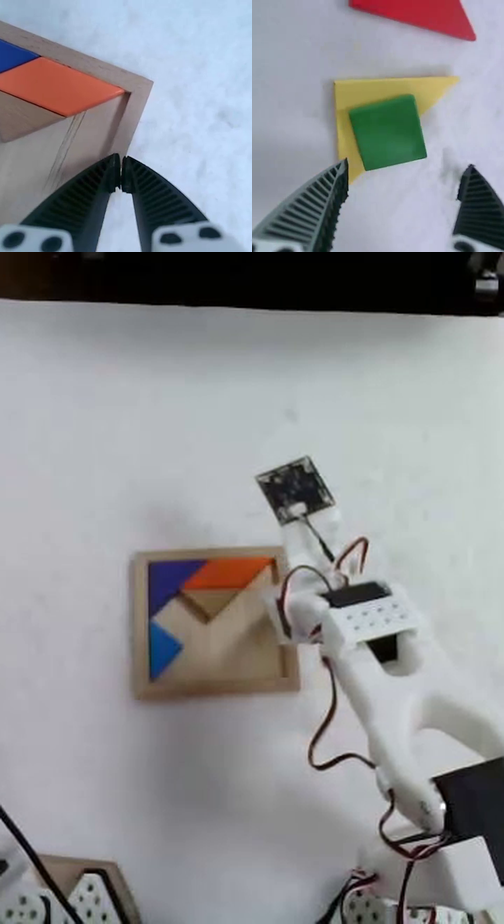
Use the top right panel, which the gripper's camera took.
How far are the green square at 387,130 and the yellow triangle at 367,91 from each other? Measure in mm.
26 mm
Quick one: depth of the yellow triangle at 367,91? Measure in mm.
135 mm
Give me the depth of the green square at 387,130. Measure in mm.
139 mm
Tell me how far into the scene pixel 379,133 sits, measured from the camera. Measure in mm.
139 mm
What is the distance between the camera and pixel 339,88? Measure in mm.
135 mm
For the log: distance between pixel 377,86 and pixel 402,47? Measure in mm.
25 mm
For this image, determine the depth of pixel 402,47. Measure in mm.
132 mm
